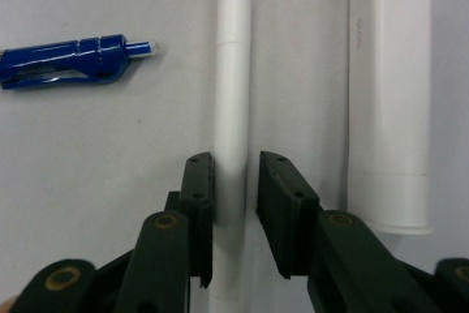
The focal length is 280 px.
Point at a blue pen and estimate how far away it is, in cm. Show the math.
Position in the image: (89, 61)
Opposite edges: (44, 46), (49, 85)
Size in the image = √((49 − 44)² + (85 − 46)²) = 39 px
Actual size ≈ 1.4 cm
Distance from the camera = focal length × actual size / size in the image = 280 × 1.4 / 39 = 10.1 cm
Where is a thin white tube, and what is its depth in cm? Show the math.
Position in the image: (228, 273)
Opposite edges: (213, 156), (246, 156)
Size in the image = 246 − 213 = 33 px
Actual size ≈ 1.1 cm
Distance from the camera = focal length × actual size / size in the image = 280 × 1.1 / 33 = 9.3 cm
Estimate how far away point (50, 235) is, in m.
0.115
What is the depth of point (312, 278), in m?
0.071
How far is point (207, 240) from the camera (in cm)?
7.0
